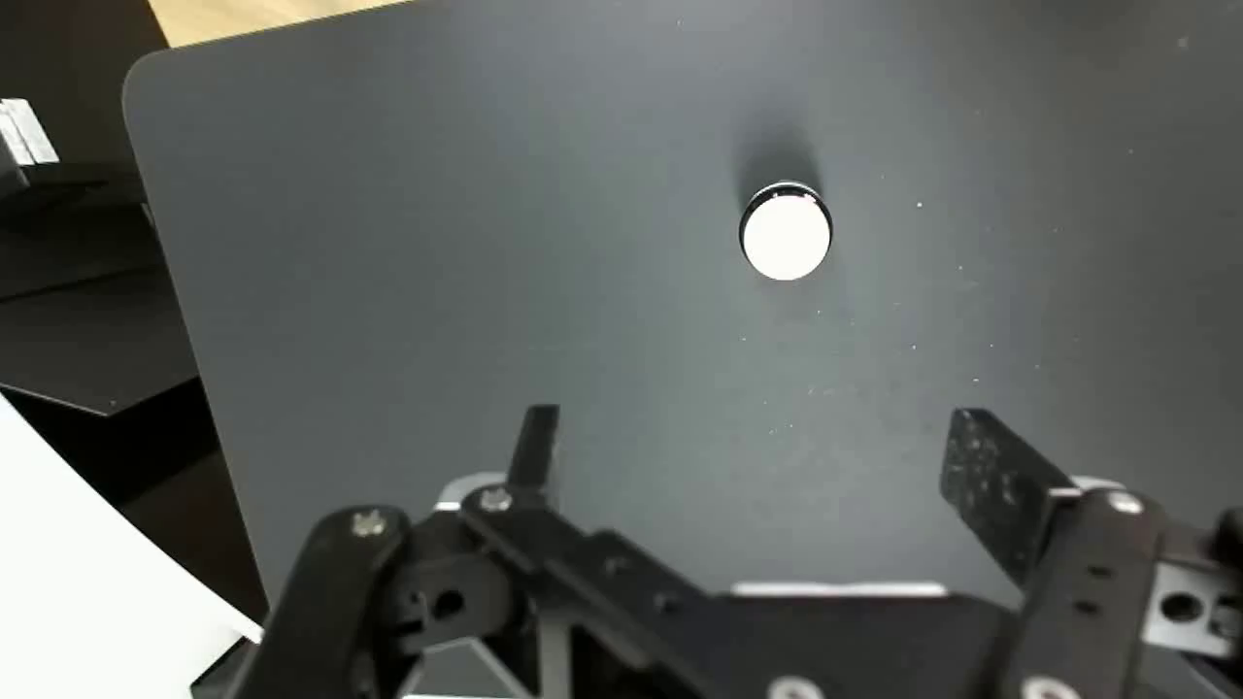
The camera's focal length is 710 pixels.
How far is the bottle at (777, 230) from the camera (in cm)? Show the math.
Real span ≈ 6.0 cm
Opposite edges: (738, 230), (832, 230)
Span in pixels = 832 − 738 = 94 px
Distance = focal length × real span ÷ span in pixels = 710 × 6.0 ÷ 94 = 45.3 cm
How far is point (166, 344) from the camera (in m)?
1.193
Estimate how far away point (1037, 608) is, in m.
0.085
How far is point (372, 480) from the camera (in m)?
0.730
